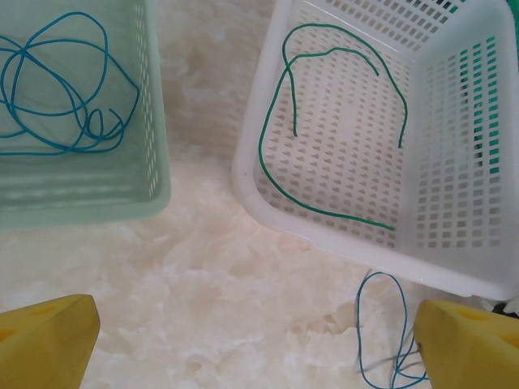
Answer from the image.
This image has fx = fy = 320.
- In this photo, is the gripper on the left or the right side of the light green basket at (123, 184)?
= right
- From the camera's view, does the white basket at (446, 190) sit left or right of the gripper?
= right
